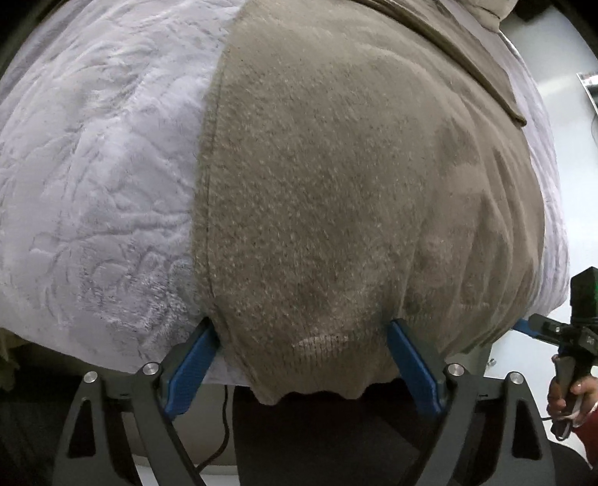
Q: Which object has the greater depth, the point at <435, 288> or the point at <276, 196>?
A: point at <435, 288>
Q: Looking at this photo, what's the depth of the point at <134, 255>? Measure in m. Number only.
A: 0.090
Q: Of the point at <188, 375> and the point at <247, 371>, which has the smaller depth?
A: point at <188, 375>
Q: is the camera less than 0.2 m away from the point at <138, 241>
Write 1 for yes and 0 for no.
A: 1
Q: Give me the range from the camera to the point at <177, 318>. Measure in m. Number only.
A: 0.099
